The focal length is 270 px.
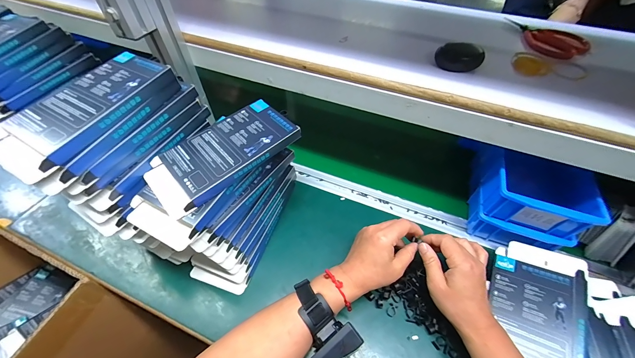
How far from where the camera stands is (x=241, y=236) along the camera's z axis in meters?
0.393

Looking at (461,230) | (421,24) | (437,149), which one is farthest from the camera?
(437,149)

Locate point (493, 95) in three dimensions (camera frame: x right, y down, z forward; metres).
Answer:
(0.250, -0.119, 0.384)

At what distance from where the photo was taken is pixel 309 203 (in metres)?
0.503

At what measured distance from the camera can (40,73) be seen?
1.579 feet

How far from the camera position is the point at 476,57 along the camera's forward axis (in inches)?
14.79

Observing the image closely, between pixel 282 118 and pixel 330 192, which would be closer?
pixel 282 118

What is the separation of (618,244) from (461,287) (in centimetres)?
29.0

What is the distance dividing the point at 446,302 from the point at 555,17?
79.6 centimetres

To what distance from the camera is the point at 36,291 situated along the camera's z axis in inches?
27.42

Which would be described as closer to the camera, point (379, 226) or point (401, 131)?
point (379, 226)

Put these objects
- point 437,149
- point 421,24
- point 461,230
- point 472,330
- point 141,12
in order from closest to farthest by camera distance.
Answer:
point 472,330 → point 141,12 → point 461,230 → point 421,24 → point 437,149

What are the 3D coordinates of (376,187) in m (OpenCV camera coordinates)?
(0.120, 0.018, 0.551)

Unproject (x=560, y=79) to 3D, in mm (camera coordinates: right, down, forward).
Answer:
(336, -137, 374)

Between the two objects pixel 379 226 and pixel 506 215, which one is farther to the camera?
pixel 506 215

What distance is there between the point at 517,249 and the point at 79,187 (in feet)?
1.960

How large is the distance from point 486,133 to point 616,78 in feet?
0.679

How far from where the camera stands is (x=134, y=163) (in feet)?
1.134

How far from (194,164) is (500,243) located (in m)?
0.495

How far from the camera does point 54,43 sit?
489mm

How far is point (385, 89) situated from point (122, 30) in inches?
14.55

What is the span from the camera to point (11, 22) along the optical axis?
0.467m

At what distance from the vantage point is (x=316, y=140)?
2.629 ft
